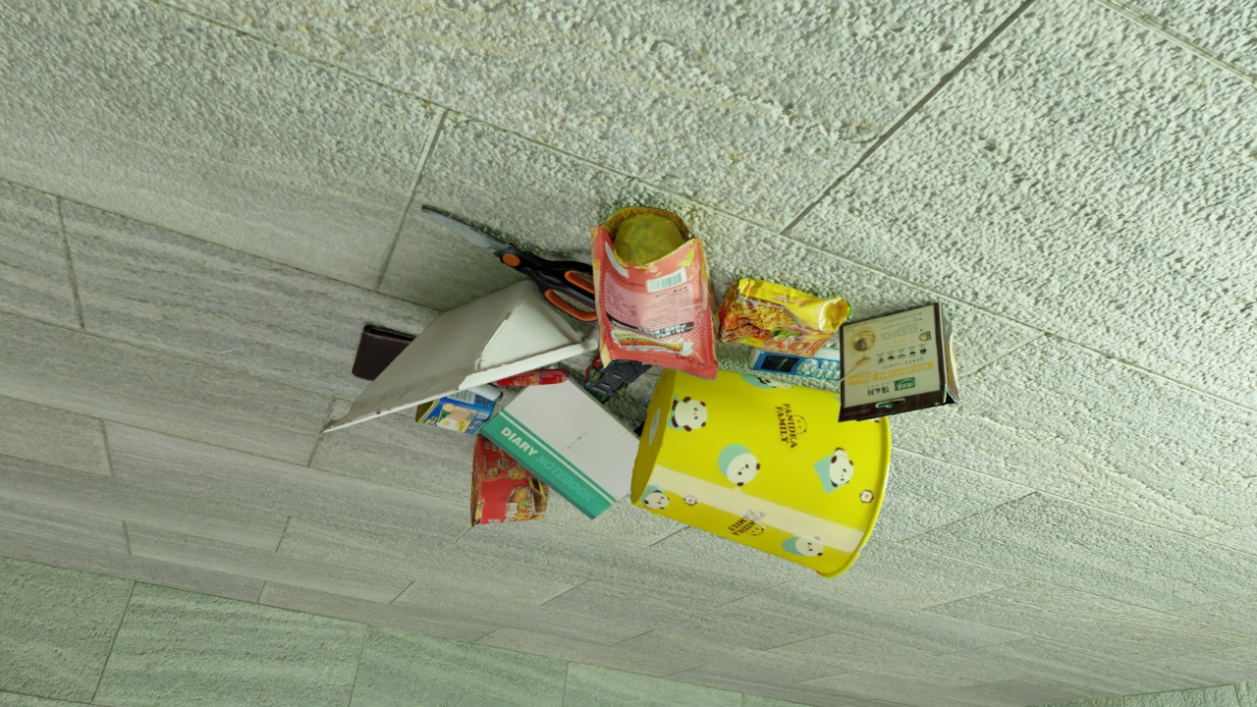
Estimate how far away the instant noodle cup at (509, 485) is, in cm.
137.3
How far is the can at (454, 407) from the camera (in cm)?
121.9
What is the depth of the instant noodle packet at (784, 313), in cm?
96.6
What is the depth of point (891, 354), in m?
0.92
